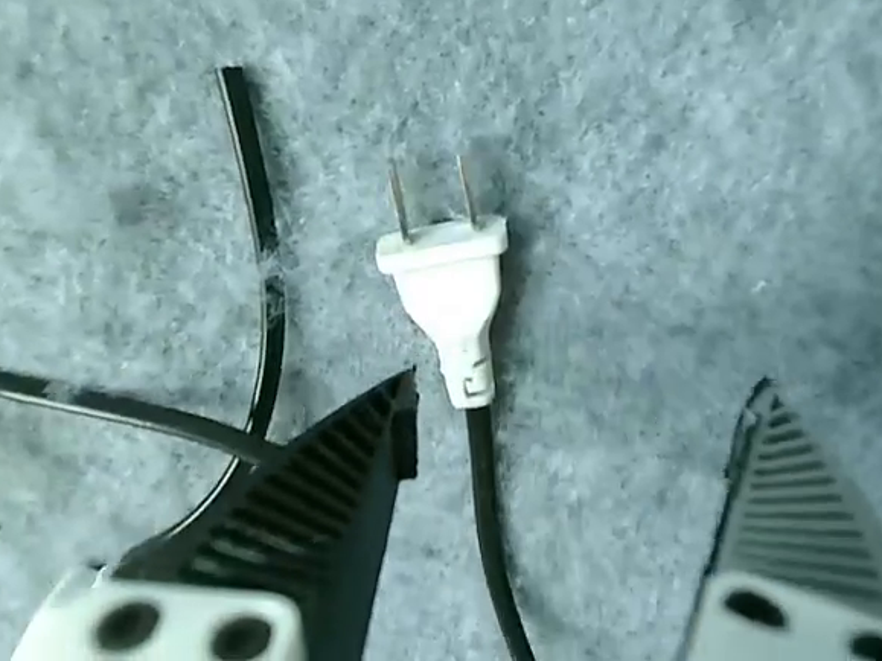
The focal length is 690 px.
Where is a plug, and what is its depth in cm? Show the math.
Location: (442, 265)
Endpoints: (394, 277), (500, 286)
Size in pixels = sqrt((500 - 394)^2 + (286 - 277)^2) = 106 px
True size ≈ 1.9 cm
Depth = focal length * true size / size in pixels = 690 * 1.9 / 106 = 12.4 cm
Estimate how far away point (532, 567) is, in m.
0.160
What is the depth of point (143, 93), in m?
0.115
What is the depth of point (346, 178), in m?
0.121
